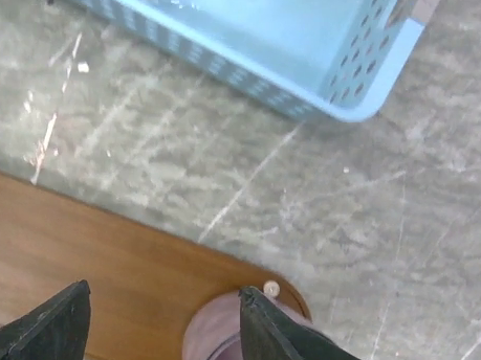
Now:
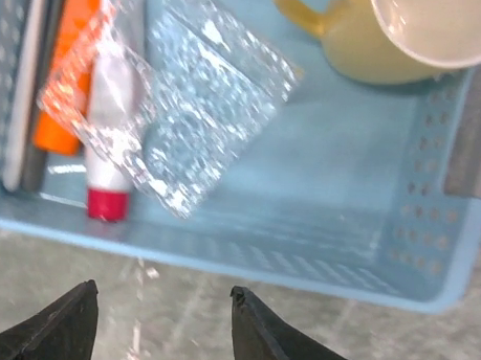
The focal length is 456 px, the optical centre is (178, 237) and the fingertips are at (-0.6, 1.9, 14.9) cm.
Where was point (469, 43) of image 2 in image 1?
out of view
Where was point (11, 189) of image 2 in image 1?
out of view
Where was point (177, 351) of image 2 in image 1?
[88, 157]
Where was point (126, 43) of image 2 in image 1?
out of view
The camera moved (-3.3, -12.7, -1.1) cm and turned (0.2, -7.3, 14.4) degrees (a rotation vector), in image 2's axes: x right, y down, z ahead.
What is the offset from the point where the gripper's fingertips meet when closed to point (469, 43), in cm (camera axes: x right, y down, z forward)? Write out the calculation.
Match in image 1: out of view, so can't triangulate
Estimated depth ≈ 22.8 cm
Right of the camera ≈ 14.7 cm
Down from the camera ≈ -9.8 cm
From the fingertips = (right, down, depth) - fingertips = (14.7, -9.8, 22.8) - (-0.6, 1.9, 14.9) = (15.3, -11.7, 7.9) cm
Is that point where the fingertips would close? no
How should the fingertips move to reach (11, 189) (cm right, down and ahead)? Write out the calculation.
Match in image 1: out of view, so can't triangulate
Estimated depth ≈ 30.7 cm
Right of the camera ≈ -11.4 cm
Down from the camera ≈ -3.2 cm
From the fingertips = (right, down, depth) - fingertips = (-11.4, -3.2, 30.7) - (-0.6, 1.9, 14.9) = (-10.8, -5.1, 15.8) cm
Is that point where the fingertips would close? no
